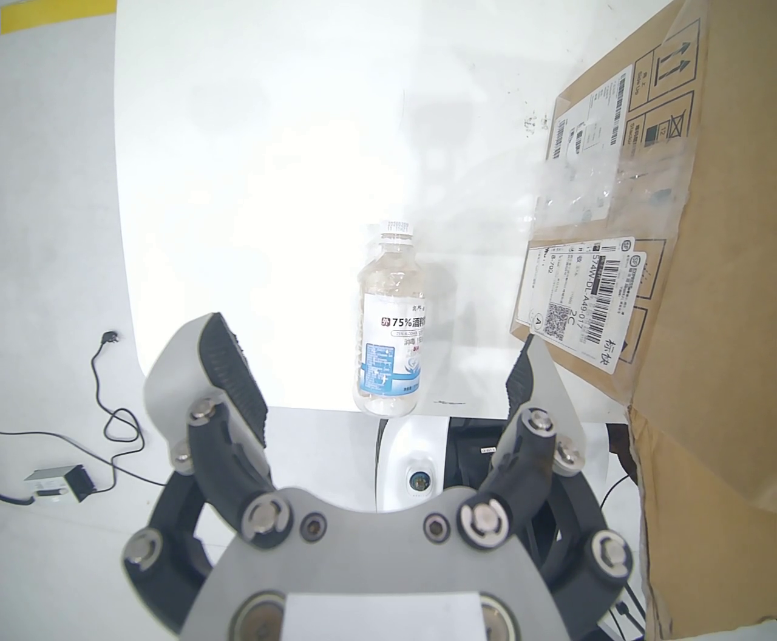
how wide the blue-and-white label is?
approximately 51 mm
What's the physical length of the blue-and-white label?
approximately 87 mm
Seen from the camera, which is farther off, the blue-and-white label or the cardboard box seen at [694, 301]?
the blue-and-white label
